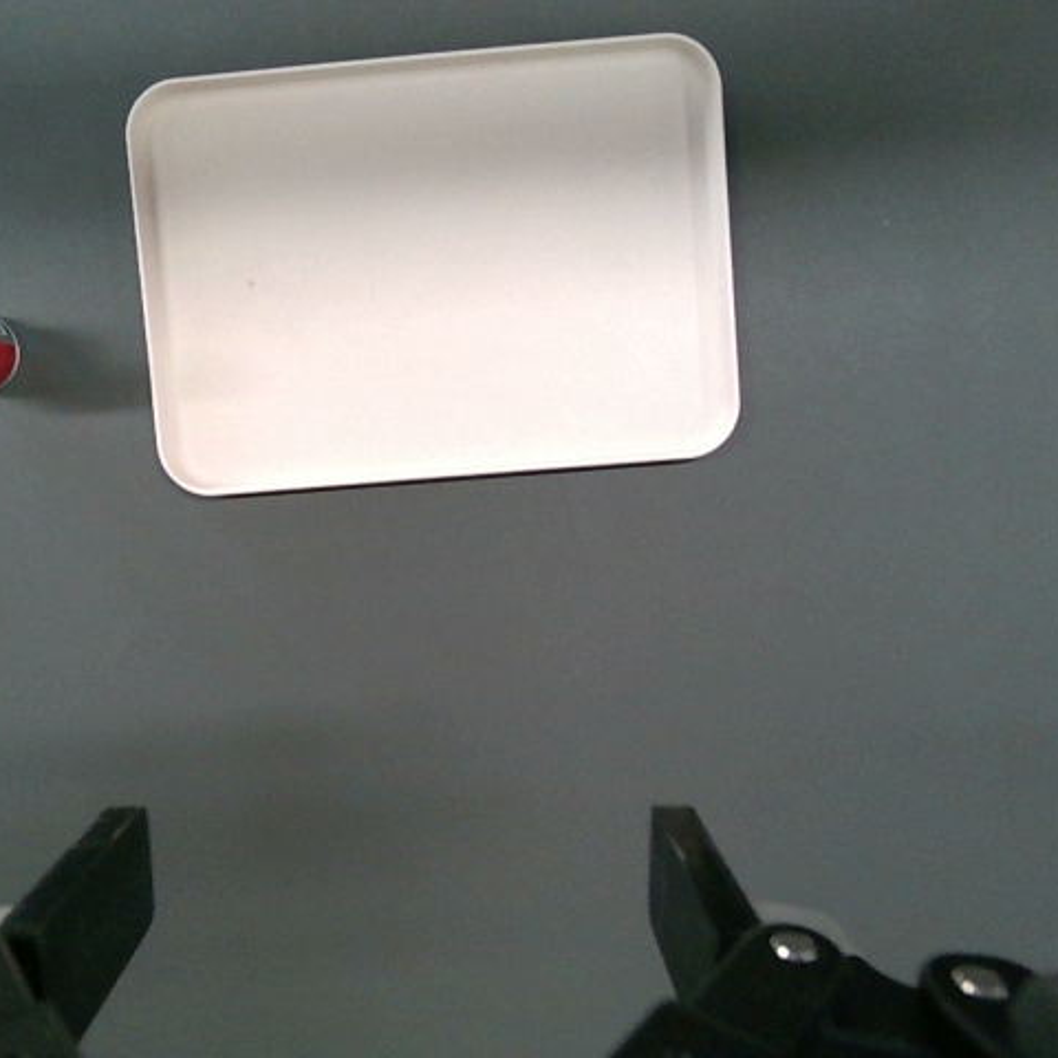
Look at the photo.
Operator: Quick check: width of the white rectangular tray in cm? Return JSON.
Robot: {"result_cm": 27}
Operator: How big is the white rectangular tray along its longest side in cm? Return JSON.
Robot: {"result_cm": 38}
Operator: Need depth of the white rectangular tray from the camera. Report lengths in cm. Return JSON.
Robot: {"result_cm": 55}
